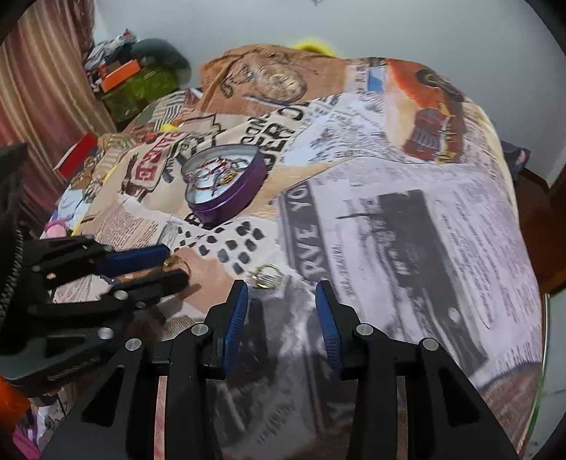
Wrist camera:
distance camera to the spot at (209, 217): 8.7 inches
the spot at (131, 366) depth from viewpoint: 2.0 inches
point-to-point distance the spot at (147, 69)–the spot at (388, 82): 58.8 inches
the spot at (131, 366) / the spot at (108, 115) distance: 77.1 inches
sensor-to-spot at (249, 192) distance: 9.2 inches
viewer distance to the spot at (388, 82): 18.3 inches
distance from camera to the spot at (147, 69): 40.0 inches
